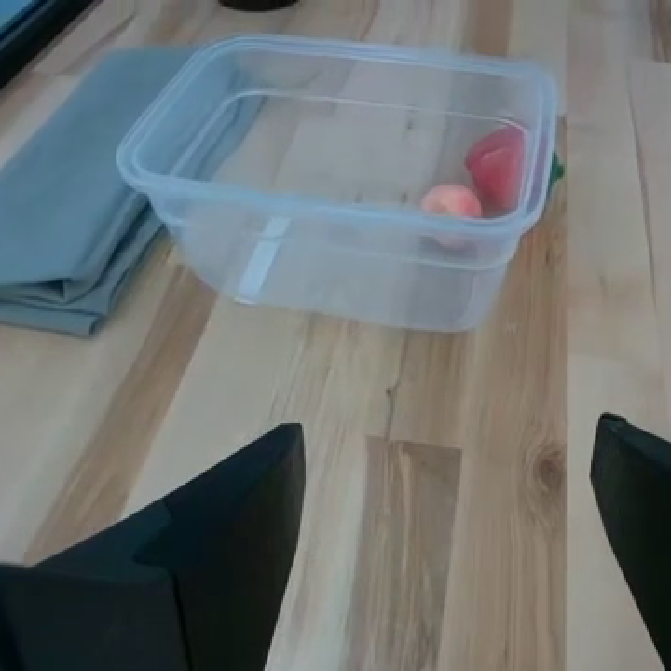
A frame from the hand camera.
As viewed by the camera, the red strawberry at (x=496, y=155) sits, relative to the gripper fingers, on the right.
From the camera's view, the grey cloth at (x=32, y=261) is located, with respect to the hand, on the left.
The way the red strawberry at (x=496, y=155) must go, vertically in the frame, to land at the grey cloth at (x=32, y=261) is down.
